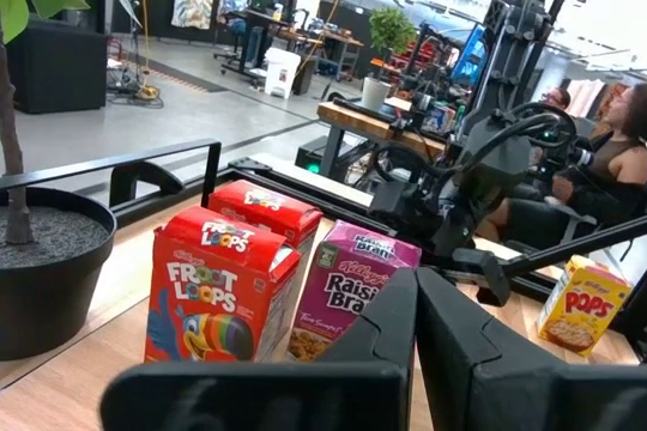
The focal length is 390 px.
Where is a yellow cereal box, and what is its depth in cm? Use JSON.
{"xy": [591, 291], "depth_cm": 50.9}
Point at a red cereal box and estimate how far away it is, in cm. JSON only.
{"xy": [227, 262], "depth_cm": 21.8}
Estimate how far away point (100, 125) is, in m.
2.776
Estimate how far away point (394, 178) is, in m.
0.376
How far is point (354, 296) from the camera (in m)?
0.276
